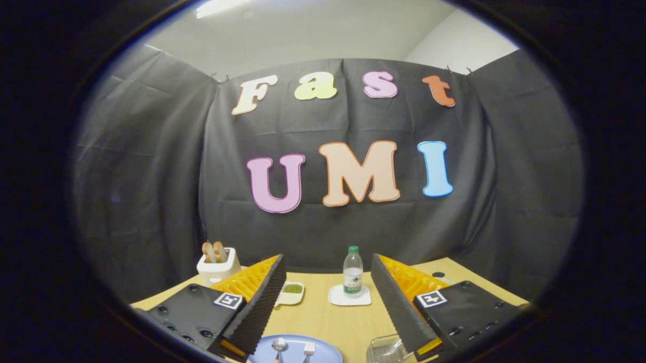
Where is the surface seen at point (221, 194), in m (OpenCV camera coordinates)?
(-0.499, 0.068, 0.757)

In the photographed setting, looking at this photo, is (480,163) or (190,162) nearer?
(480,163)

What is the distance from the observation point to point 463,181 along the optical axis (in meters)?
0.626

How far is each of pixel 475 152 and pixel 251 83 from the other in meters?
1.264

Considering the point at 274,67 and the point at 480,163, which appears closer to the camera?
the point at 480,163

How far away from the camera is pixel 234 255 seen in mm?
496

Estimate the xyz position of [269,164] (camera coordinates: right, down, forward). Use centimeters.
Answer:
(-23.4, -8.8, 73.7)

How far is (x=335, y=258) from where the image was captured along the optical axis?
27.27 inches

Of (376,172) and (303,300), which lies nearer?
(303,300)

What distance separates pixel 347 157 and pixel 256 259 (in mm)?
695

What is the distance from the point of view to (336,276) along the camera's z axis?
59.8 cm

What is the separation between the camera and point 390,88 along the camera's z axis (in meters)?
0.698

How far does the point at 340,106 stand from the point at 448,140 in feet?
1.790

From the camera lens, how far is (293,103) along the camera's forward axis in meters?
0.741

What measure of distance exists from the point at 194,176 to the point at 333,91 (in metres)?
0.861

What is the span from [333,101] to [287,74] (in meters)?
0.355

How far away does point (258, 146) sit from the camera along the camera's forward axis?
74.9 cm

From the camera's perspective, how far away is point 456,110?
0.649 metres

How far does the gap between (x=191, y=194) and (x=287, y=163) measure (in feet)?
1.855

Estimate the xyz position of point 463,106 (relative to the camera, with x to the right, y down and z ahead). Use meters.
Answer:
(0.764, -0.493, 0.638)

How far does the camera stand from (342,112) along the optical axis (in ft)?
2.350

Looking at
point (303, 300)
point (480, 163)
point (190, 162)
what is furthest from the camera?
point (190, 162)

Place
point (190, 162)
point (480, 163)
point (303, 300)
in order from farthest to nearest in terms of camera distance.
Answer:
point (190, 162)
point (480, 163)
point (303, 300)
